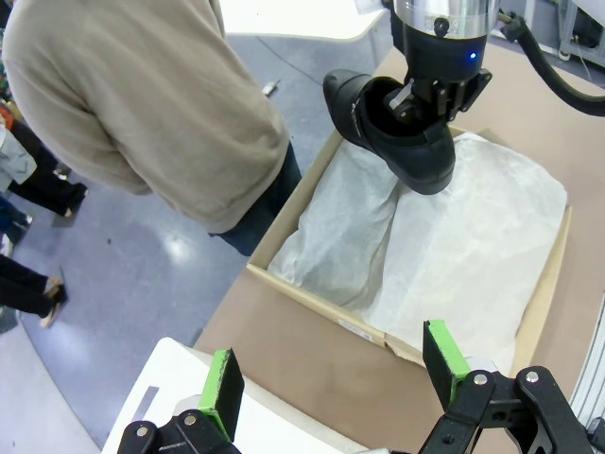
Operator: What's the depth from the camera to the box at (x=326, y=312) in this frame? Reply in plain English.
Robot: I'd estimate 16.9 inches.
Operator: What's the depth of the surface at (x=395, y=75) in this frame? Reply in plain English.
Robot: That's 28.1 inches.
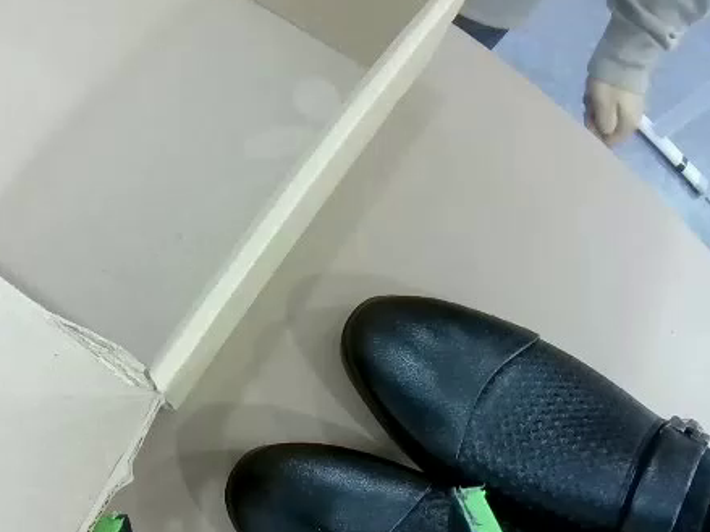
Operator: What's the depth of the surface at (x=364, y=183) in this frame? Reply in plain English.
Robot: I'd estimate 11.8 inches.
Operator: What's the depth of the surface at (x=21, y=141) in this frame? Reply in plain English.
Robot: That's 10.2 inches.
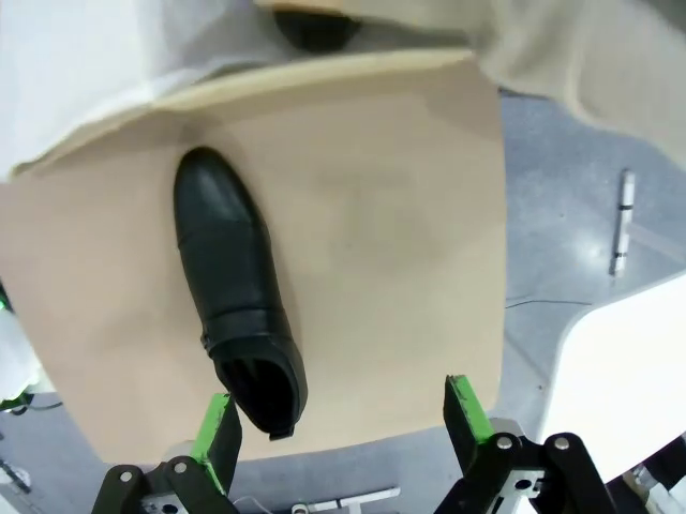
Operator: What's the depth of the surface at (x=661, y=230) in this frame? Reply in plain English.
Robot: I'd estimate 56.1 inches.
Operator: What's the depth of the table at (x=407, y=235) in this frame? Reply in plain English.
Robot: That's 14.9 inches.
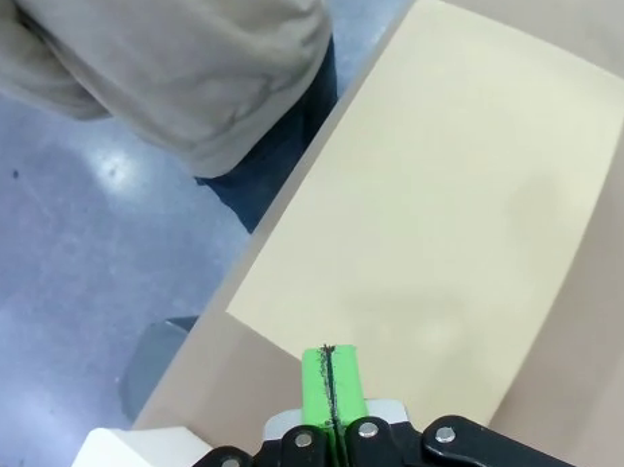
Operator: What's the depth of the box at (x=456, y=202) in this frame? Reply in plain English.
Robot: I'd estimate 14.3 inches.
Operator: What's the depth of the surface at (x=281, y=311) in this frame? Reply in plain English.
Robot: That's 14.7 inches.
